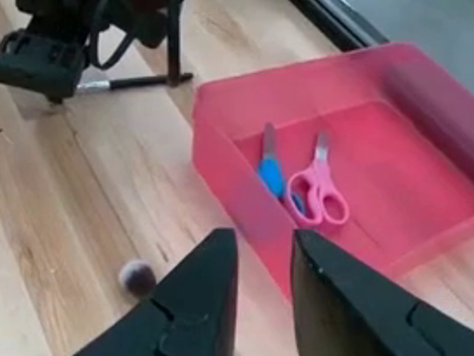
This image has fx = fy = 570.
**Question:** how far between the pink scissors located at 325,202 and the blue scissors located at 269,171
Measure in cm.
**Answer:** Approx. 5.2 centimetres.

